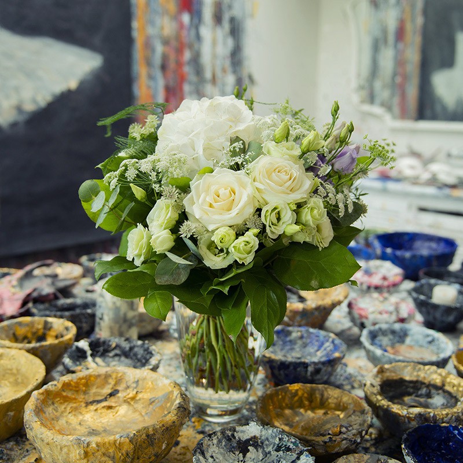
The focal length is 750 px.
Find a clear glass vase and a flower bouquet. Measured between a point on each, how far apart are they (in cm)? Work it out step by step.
Clear glass vase: pixel (217, 364), depth ≈ 106.8 cm
Flower bouquet: pixel (229, 226), depth ≈ 94.1 cm
Offset across the image ≈ 19.6 cm
Depth offset = 106.8 − 94.1 = 12.7 cm
Distance = √(offset across the image² + depth offset²) = √(19.6² + 12.7²) = 23.4 cm
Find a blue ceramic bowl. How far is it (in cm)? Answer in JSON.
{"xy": [405, 345], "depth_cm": 131.4}
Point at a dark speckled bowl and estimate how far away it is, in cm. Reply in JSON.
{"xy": [414, 251], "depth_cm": 192.8}
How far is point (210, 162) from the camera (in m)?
0.978
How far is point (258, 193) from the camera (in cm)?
93.8
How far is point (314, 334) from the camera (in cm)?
128.8
